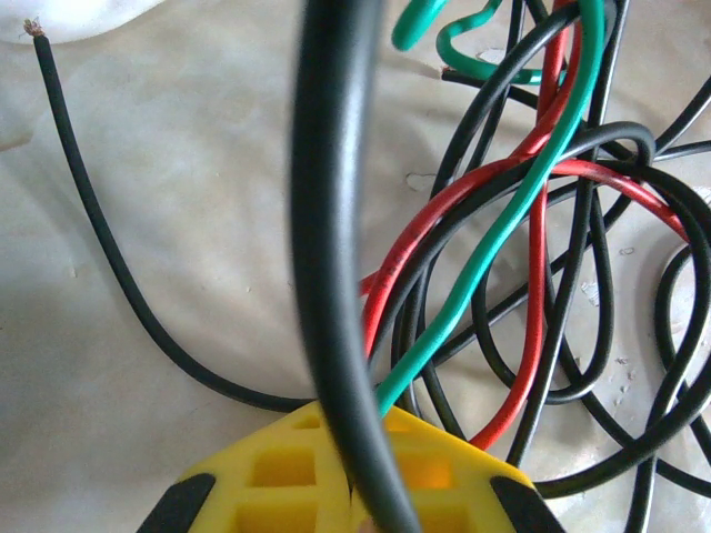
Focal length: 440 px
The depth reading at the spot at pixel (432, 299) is 109 mm.
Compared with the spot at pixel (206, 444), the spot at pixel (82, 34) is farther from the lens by 29 mm.
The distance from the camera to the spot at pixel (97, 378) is 97 mm.
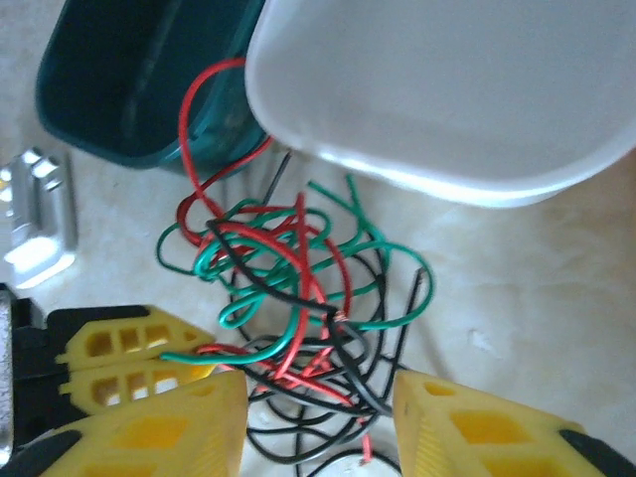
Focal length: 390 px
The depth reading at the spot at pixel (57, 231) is 305 mm.
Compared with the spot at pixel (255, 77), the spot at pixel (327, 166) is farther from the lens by 46 mm.
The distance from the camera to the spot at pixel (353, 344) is 203 mm.
